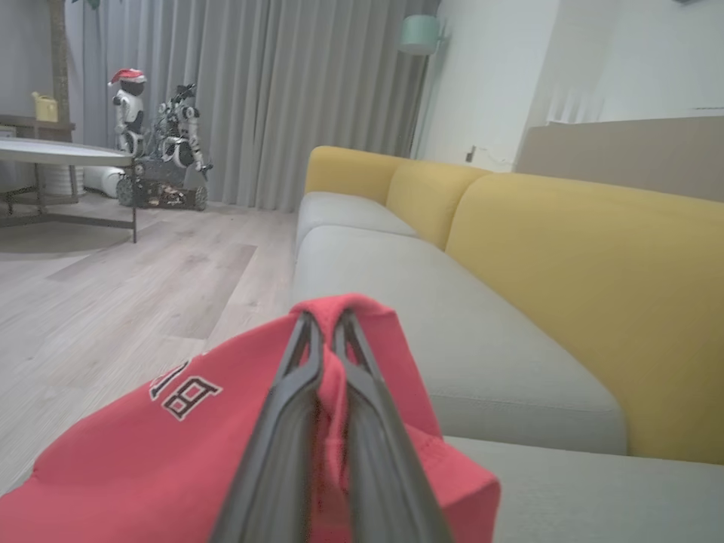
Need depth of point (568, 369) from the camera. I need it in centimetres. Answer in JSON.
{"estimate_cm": 67.7}
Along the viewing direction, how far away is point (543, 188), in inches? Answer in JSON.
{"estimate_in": 43.4}
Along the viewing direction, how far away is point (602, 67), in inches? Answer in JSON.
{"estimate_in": 67.0}
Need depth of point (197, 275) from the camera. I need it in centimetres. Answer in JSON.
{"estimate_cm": 164.9}
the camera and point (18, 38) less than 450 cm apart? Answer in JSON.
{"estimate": true}
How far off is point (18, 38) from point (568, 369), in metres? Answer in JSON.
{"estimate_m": 3.428}
